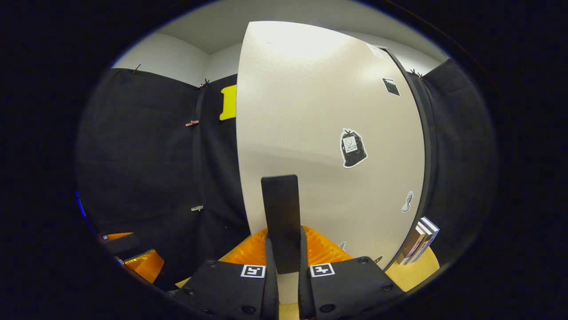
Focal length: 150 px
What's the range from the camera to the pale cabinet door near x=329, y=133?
143 millimeters

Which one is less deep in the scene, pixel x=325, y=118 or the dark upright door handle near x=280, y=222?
the dark upright door handle near x=280, y=222

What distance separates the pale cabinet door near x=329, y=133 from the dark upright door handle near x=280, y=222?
110 millimeters

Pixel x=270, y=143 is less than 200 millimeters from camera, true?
yep

